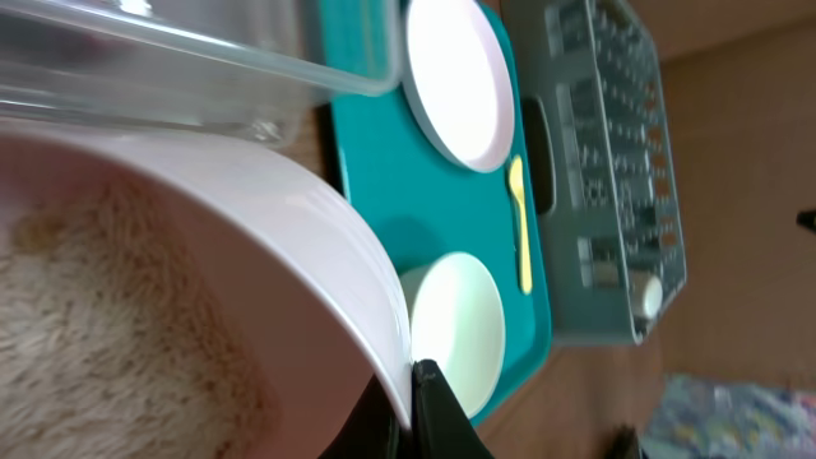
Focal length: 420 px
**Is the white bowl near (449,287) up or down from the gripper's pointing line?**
Down

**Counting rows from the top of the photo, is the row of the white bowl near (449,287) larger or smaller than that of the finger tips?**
Smaller

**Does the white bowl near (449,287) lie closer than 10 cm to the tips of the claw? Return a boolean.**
False

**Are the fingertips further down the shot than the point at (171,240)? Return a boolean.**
True

